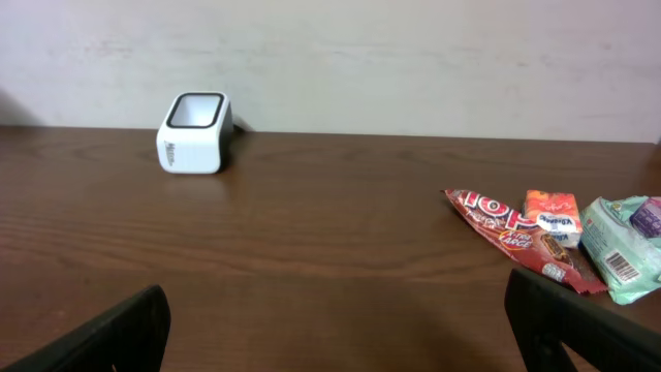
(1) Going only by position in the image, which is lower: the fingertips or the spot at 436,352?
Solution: the spot at 436,352
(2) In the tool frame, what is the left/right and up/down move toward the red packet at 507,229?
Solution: right by 18.9 cm, down by 11.8 cm
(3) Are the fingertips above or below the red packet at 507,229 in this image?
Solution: below
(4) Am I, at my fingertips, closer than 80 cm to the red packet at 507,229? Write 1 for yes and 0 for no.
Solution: 1
